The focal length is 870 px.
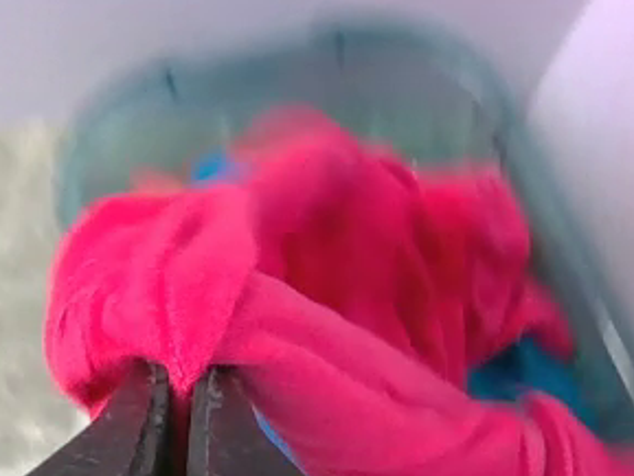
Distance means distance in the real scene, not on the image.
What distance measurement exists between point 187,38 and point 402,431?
368 mm

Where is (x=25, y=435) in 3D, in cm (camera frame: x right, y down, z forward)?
(-16.1, 10.9, 45.8)

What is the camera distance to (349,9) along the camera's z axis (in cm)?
48.2

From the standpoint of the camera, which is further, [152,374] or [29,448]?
[29,448]

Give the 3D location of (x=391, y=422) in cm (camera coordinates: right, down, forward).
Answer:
(1.3, 3.4, 16.1)

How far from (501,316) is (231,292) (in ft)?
0.935

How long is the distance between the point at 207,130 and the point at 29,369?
16.9cm

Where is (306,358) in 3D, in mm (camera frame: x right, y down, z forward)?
(-2, 20, 145)

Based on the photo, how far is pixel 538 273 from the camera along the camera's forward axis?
46.1 cm

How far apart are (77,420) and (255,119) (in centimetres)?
19.6

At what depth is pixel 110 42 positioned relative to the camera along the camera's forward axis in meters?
0.483

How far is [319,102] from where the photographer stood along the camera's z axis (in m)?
0.503

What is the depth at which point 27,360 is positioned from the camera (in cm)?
47.5

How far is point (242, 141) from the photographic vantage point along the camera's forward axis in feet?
1.623

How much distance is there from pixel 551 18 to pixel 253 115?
178 mm

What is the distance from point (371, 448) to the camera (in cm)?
15.7

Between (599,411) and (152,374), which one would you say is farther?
(599,411)

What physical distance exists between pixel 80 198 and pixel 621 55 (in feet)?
0.955

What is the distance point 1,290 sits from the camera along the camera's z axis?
0.490 m

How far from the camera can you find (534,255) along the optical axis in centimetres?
46.3
